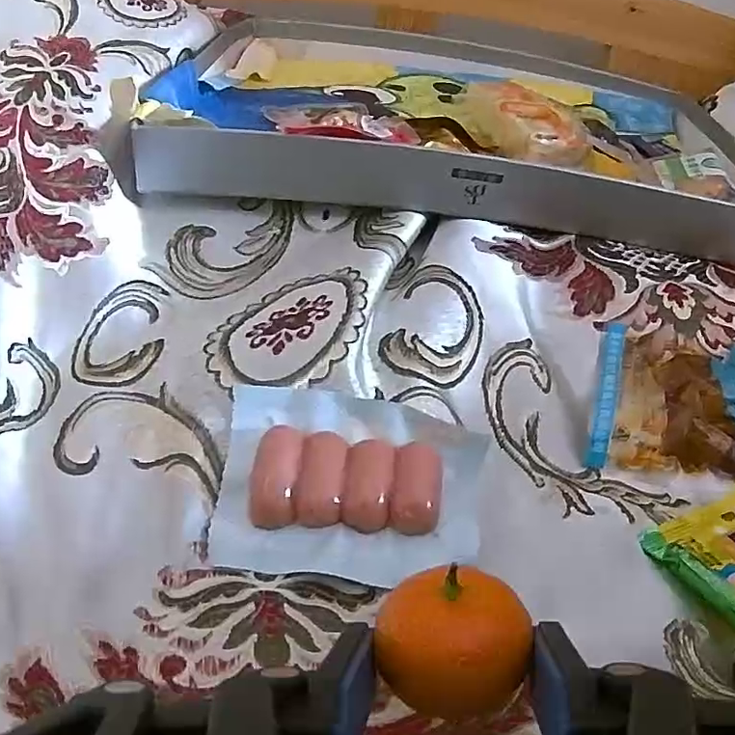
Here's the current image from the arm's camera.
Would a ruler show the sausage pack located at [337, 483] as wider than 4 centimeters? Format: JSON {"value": true}
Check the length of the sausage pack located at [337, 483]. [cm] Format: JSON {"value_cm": 8.8}
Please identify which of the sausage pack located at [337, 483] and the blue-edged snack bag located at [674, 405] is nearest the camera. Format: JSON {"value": "sausage pack"}
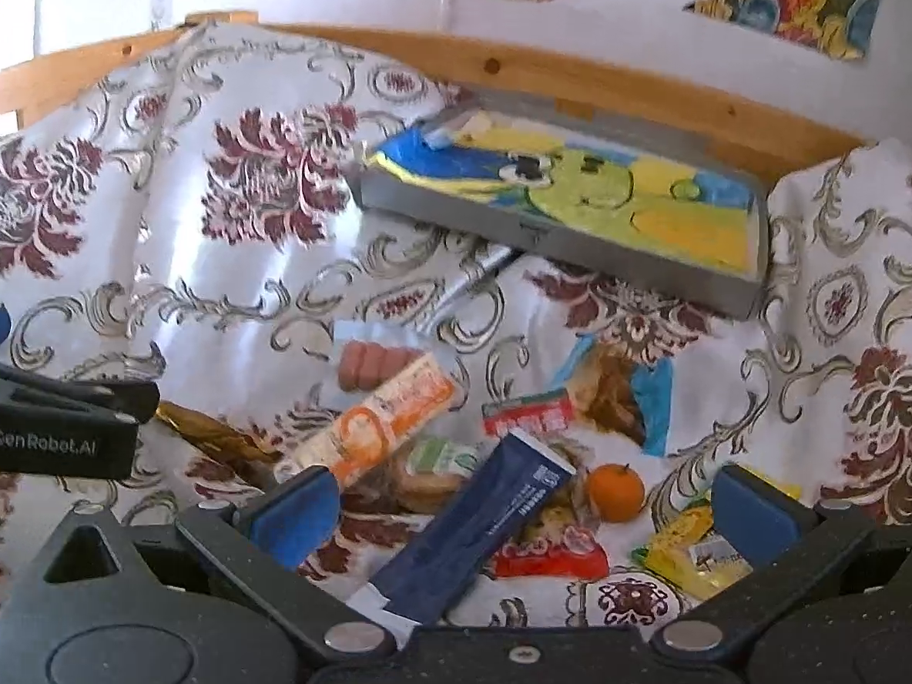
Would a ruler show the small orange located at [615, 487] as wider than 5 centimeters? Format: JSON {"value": false}
